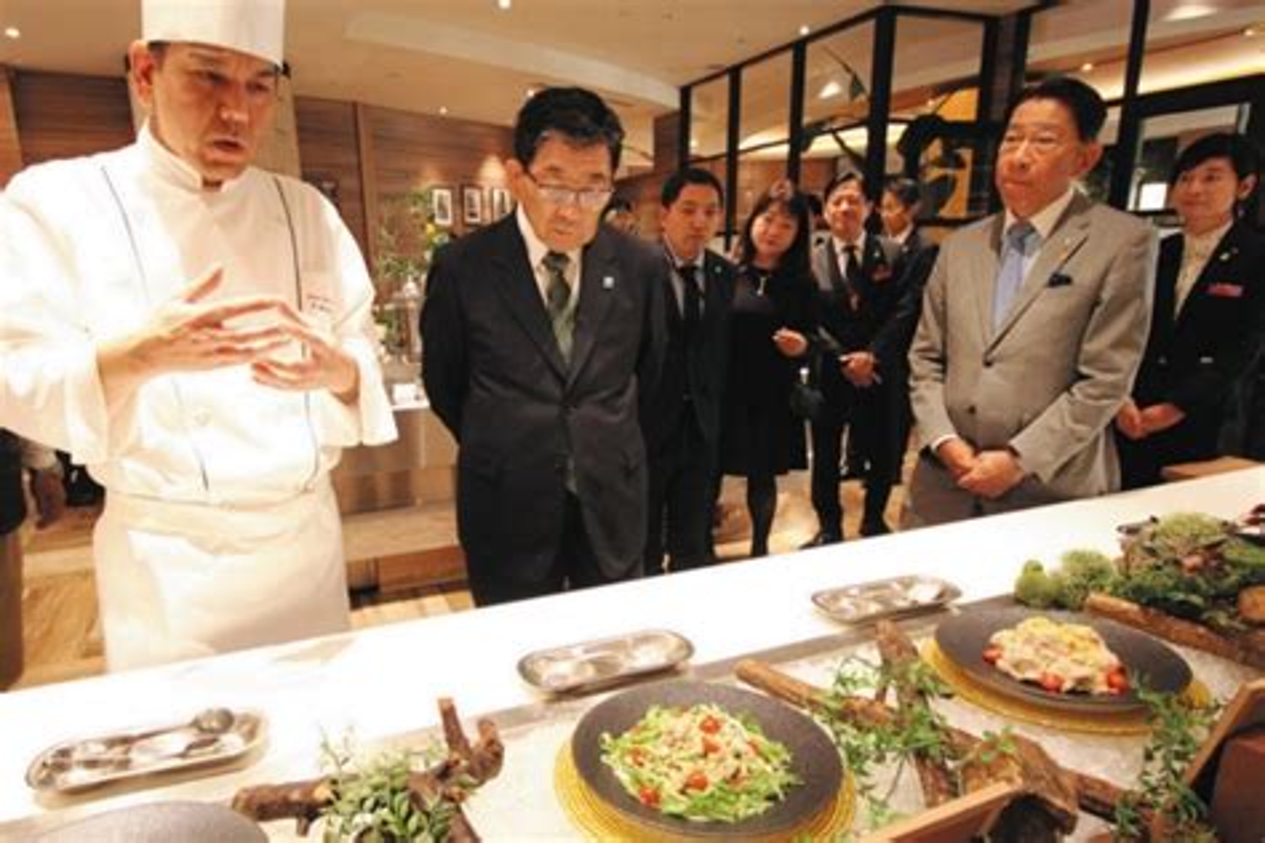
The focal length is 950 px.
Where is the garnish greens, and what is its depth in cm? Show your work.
Position in the image: (700, 764)
Endpoints: (601, 748), (799, 780)
Span in pixels = sqrt((799 - 601)^2 + (780 - 748)^2) = 201 px
Actual span: about 19.1 cm
Distance = focal length * actual span / span in pixels = 950 * 19.1 / 201 = 90.3 cm
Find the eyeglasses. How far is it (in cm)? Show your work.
Position in the image: (572, 196)
Endpoints: (532, 182), (609, 198)
Span in pixels = sqrt((609 - 532)^2 + (198 - 182)^2) = 79 px
Actual span: about 13.0 cm
Distance = focal length * actual span / span in pixels = 950 * 13.0 / 79 = 156.3 cm
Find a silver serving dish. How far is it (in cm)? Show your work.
Position in the image: (148, 750)
Endpoints: (28, 774), (265, 726)
Span in pixels = sqrt((265 - 28)^2 + (774 - 726)^2) = 242 px
Actual span: about 24.0 cm
Distance = focal length * actual span / span in pixels = 950 * 24.0 / 242 = 94.2 cm
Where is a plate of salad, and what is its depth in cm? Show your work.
Position in the image: (1060, 657)
Endpoints: (938, 638), (1188, 678)
Span in pixels = sqrt((1188 - 938)^2 + (678 - 638)^2) = 253 px
Actual span: about 29.5 cm
Distance = focal length * actual span / span in pixels = 950 * 29.5 / 253 = 110.8 cm
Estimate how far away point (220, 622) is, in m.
1.279
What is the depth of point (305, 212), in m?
1.341
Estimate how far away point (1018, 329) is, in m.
1.781
